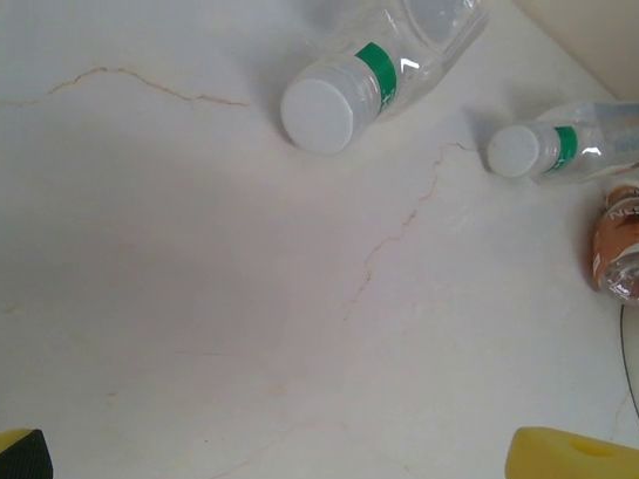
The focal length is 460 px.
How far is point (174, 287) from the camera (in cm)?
17.8
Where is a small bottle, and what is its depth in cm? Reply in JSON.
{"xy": [587, 141], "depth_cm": 34.4}
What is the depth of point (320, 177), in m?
0.241
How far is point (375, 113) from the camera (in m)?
0.216
